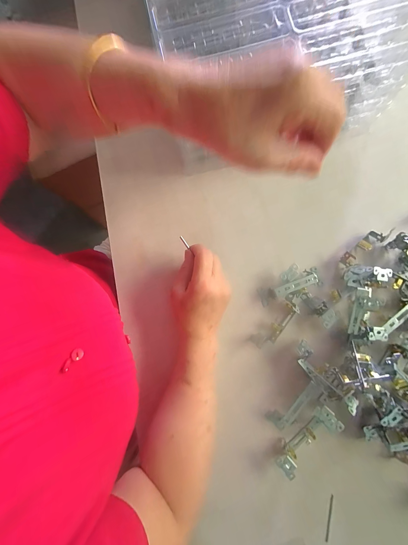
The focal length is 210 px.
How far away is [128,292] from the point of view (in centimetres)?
38.4

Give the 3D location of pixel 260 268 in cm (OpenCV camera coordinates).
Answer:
(9.6, -0.7, 36.5)

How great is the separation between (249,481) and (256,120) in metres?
0.447

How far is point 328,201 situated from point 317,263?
0.112 metres

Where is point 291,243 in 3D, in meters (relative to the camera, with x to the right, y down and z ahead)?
(0.149, -0.050, 0.368)

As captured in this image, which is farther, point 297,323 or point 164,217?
point 164,217

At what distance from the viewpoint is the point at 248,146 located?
0.166m

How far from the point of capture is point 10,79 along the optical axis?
8.26 inches

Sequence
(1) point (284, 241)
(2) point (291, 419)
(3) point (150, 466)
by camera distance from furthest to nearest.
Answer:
(1) point (284, 241) > (2) point (291, 419) > (3) point (150, 466)

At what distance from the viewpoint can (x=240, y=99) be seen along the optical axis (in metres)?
0.151

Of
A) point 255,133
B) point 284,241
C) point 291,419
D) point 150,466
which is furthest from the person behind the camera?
point 284,241

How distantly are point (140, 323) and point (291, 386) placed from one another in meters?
0.264

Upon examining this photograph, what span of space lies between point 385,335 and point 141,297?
0.385 metres

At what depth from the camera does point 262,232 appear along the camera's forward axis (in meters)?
0.374

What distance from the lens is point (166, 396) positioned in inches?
12.07

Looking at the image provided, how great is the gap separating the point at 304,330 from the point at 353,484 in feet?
0.721

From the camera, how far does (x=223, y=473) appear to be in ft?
1.044

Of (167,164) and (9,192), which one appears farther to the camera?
(9,192)

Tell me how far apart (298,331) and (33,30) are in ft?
1.514

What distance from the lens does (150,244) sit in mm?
380

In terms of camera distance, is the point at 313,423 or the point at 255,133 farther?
the point at 313,423

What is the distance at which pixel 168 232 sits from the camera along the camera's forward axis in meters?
0.384

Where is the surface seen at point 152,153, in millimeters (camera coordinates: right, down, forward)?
(-95, -219, 395)
